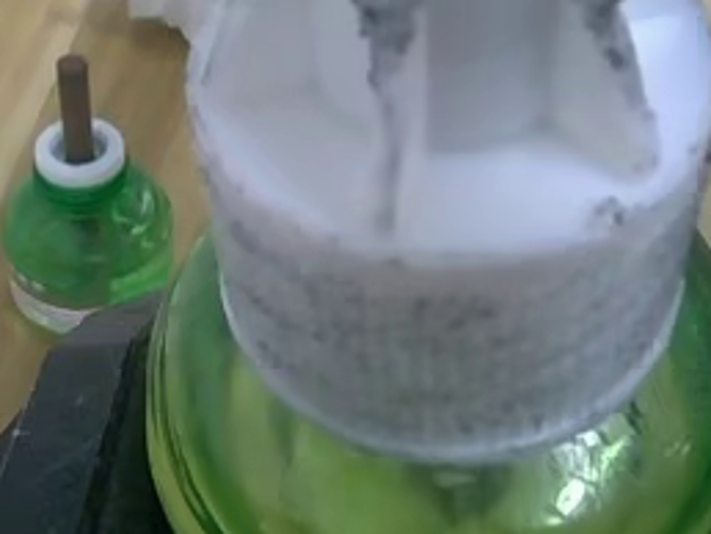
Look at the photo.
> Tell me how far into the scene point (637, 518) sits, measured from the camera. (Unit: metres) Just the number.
0.067
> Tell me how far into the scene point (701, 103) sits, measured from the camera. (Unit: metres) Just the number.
0.058
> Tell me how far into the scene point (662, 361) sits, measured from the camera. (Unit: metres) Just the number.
0.068
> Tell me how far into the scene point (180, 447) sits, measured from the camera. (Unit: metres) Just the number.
0.070
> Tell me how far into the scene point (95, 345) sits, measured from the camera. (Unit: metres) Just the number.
0.079
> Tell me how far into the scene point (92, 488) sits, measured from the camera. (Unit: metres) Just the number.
0.066
